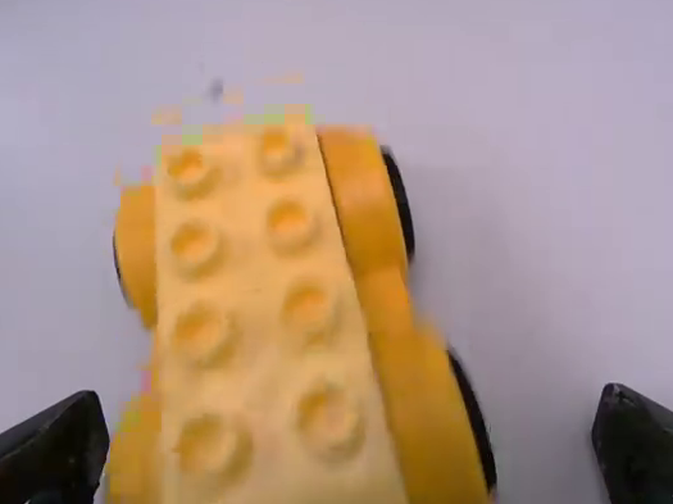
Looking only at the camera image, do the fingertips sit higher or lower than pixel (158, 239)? Lower
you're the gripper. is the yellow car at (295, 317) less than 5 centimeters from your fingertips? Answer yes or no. Yes
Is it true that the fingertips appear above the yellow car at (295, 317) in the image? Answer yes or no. No
